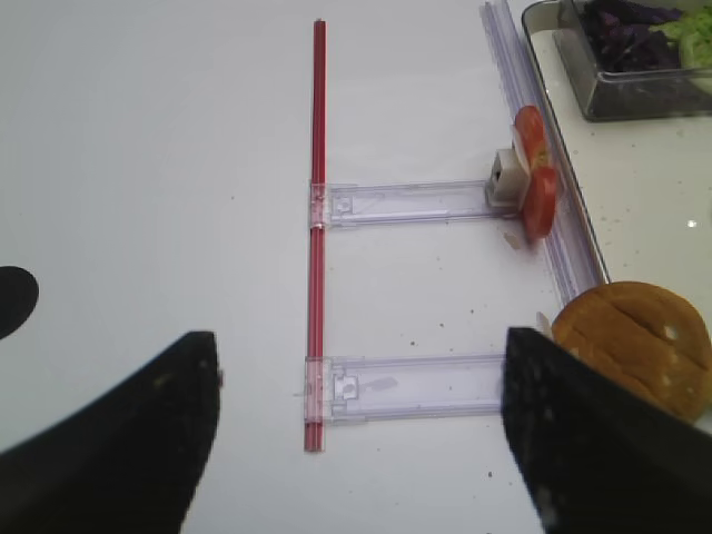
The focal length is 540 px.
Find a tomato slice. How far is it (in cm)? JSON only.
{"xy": [540, 200], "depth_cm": 34.4}
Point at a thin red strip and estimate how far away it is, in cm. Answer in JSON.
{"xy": [315, 338], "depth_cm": 35.2}
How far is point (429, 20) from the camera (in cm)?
52.6
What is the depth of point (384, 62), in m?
0.50
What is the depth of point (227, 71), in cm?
49.9
